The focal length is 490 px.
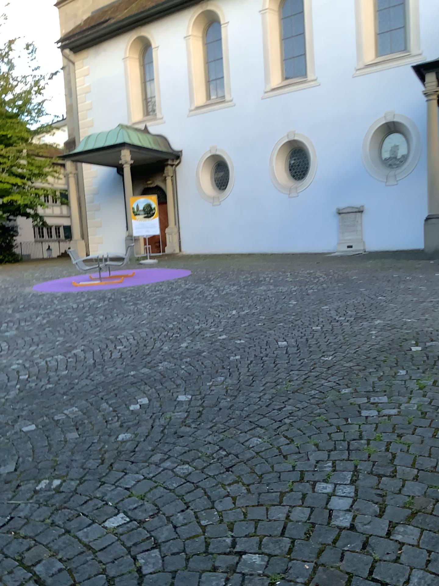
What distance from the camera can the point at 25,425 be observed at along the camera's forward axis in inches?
127

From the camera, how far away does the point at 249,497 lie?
2.14 meters

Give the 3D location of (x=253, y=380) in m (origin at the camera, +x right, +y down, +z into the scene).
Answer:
(0.27, 0.72, 3.74)

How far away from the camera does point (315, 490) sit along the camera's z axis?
83.7 inches

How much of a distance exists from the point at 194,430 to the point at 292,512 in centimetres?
105

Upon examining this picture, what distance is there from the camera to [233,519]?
2.00 meters

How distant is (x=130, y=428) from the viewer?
3.06 meters

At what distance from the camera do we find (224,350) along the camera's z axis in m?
4.69

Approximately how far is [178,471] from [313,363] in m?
1.82

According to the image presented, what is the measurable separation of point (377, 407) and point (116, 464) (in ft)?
5.08

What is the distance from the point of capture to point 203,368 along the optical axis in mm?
4172

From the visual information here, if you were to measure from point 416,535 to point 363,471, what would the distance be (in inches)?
18.1

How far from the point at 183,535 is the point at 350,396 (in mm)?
1609

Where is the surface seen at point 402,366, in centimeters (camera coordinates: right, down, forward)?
(136, 59, 360)

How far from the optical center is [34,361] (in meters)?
4.80

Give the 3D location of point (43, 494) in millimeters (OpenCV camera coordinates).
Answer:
(-850, 1008, 2359)

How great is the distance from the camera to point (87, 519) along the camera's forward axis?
6.96 ft
